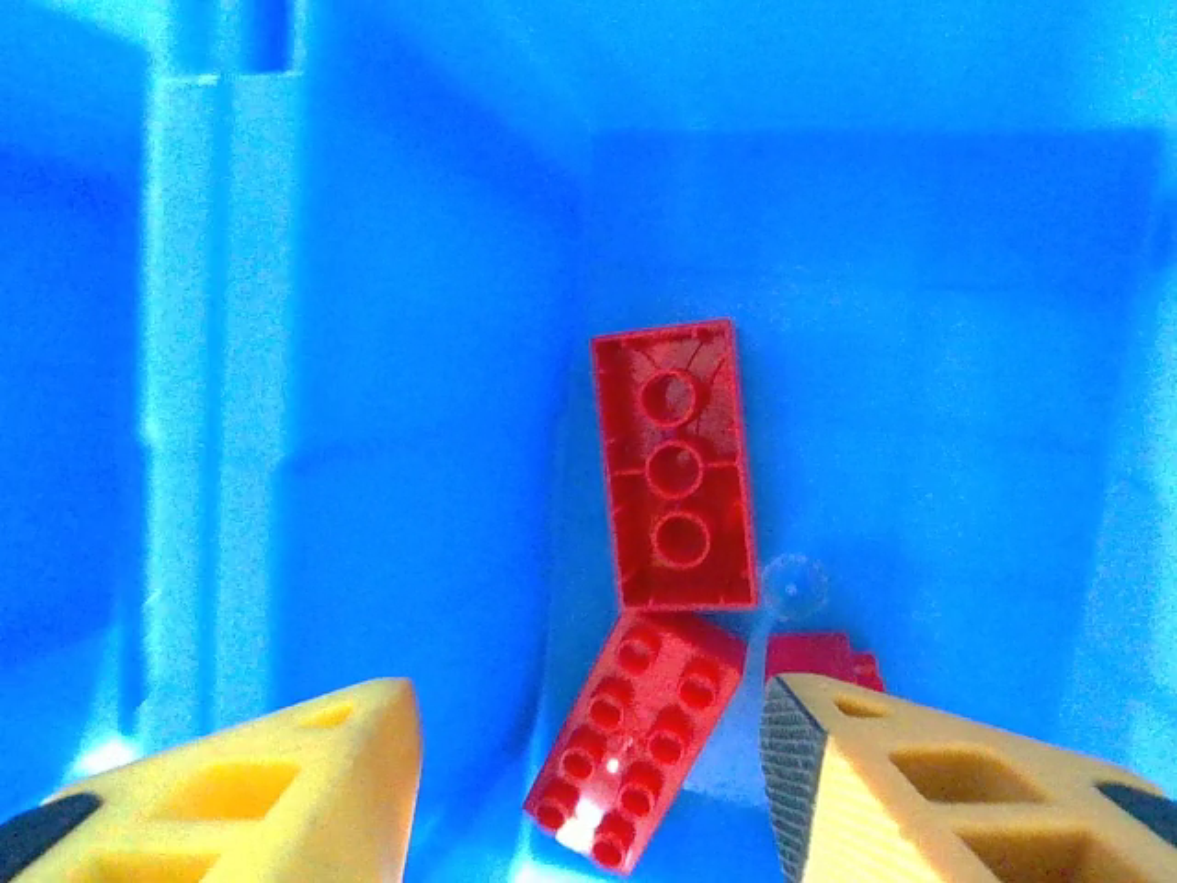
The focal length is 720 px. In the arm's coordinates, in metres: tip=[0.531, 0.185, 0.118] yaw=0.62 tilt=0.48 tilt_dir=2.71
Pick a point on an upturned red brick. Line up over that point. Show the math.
Upturned red brick: pixel (677, 464)
Where the gripper would land: (674, 581)
Offset right in the picture ≈ 0.001 m
Offset up in the picture ≈ 0.027 m
Picture right, in the arm's axes = (cos(yaw), sin(yaw)) = (cos(0.62), sin(0.62)) = (0.814, 0.581)
Picture up, in the arm's axes = (-sin(yaw), cos(yaw)) = (-0.581, 0.814)
Move = offset right · picture right + offset up · picture up = 0.001 · (0.814, 0.581) + 0.027 · (-0.581, 0.814) = (-0.015, 0.023) m
New position = tip + move = (0.531, 0.185) + (-0.015, 0.023) = (0.516, 0.208) m
Distance to move = √((-0.015)² + 0.023²) = 0.027 m
Lined up already (within 0.02 m)? 0.027 ≥ 0.02, so no
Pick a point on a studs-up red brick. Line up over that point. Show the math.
Studs-up red brick: pixel (635, 740)
Where the gripper would land: (674, 581)
Offset right in the picture ≈ -0.010 m
Offset up in the picture ≈ -0.041 m
Picture right, in the arm's axes = (cos(yaw), sin(yaw)) = (cos(0.62), sin(0.62)) = (0.814, 0.581)
Picture up, in the arm's axes = (-sin(yaw), cos(yaw)) = (-0.581, 0.814)
Move = offset right · picture right + offset up · picture up = -0.010 · (0.814, 0.581) + (-0.041) · (-0.581, 0.814) = (0.016, -0.039) m
New position = tip + move = (0.531, 0.185) + (0.016, -0.039) = (0.547, 0.146) m
Distance to move = √(0.016² + (-0.039)²) = 0.042 m
Lined up already (within 0.02 m)? 0.042 ≥ 0.02, so no
